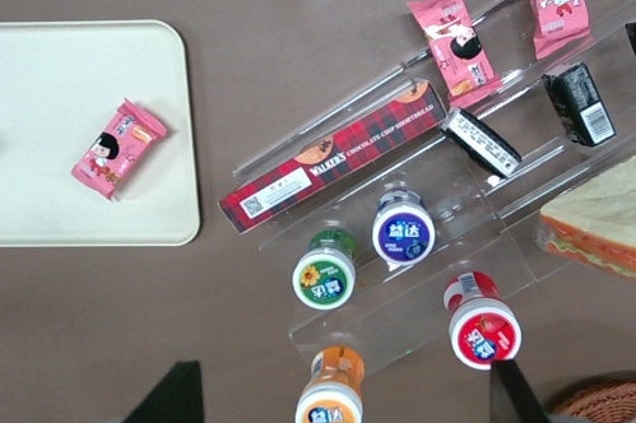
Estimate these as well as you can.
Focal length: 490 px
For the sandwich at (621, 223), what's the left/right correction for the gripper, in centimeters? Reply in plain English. The left/right gap between the gripper fingers and the sandwich at (621, 223) measures 18.8 cm right.
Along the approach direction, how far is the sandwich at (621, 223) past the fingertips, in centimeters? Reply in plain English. Looking down the gripper's axis, the fingertips are behind the sandwich at (621, 223) by 21.4 cm.
